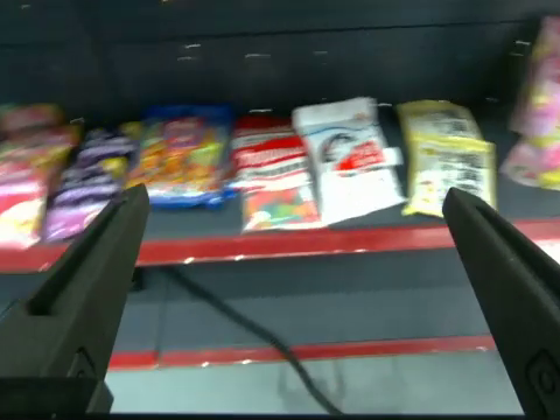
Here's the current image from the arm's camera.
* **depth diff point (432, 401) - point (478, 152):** 257 mm.
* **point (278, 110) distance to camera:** 771 mm.
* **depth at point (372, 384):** 958 mm.
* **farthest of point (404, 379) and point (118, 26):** Point (404, 379).
